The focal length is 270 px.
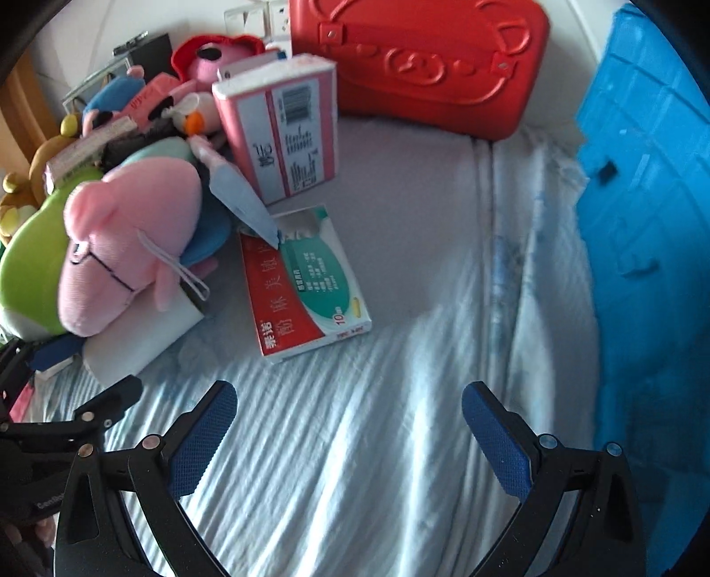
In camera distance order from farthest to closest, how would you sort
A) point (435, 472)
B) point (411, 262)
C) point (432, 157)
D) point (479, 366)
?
point (432, 157) → point (411, 262) → point (479, 366) → point (435, 472)

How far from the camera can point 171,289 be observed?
130mm

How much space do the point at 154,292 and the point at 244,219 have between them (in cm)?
7.3

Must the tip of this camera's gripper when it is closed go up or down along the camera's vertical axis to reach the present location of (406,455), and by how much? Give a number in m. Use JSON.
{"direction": "down", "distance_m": 0.054}

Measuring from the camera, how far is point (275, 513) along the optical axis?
125 millimetres

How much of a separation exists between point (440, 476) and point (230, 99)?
0.873ft

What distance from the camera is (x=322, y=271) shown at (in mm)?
179

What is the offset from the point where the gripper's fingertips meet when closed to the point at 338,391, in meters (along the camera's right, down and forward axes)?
(-0.009, 0.018, 0.030)

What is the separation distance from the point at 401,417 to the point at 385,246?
12.4 centimetres

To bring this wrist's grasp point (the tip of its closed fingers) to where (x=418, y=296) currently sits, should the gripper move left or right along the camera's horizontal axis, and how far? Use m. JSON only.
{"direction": "right", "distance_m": 0.046}

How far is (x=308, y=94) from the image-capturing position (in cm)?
14.4

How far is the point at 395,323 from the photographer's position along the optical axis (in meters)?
0.18

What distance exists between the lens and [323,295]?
0.17 meters

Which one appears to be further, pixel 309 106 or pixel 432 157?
pixel 432 157

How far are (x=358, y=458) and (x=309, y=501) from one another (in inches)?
1.65

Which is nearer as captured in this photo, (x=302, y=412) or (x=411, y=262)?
(x=302, y=412)

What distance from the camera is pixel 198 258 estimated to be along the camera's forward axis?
0.14 m

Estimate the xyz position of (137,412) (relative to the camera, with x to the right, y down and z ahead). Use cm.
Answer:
(-15.8, 8.2, 14.2)

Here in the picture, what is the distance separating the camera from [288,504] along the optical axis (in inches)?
5.04

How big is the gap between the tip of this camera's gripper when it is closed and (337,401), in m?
0.04

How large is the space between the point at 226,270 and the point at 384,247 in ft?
0.40

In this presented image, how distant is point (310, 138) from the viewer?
179 mm

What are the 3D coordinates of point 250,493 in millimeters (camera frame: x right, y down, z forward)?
(-62, 118, 129)

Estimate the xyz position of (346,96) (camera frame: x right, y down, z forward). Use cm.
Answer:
(-0.5, -23.5, 24.6)

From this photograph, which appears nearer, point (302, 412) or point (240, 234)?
point (302, 412)

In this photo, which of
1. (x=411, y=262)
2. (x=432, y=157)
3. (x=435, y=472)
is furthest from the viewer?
(x=432, y=157)

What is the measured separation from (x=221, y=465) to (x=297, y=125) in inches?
9.29
